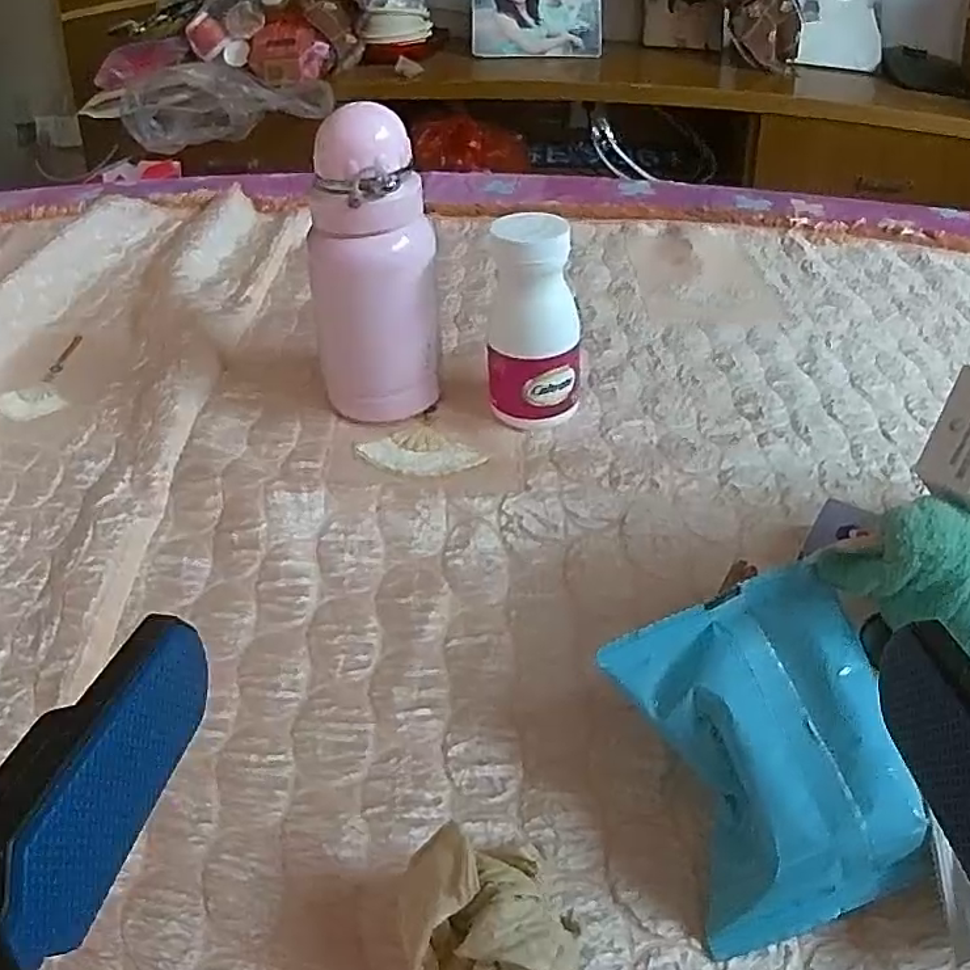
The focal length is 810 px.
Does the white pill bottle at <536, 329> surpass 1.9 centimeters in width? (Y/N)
Y

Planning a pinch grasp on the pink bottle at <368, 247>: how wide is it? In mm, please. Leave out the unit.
61

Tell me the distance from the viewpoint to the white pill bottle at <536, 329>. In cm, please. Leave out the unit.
39.2

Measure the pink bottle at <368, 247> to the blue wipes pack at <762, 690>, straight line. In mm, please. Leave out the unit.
260

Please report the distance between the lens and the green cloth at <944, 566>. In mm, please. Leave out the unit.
239

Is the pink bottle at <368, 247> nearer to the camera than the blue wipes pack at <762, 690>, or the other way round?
blue wipes pack

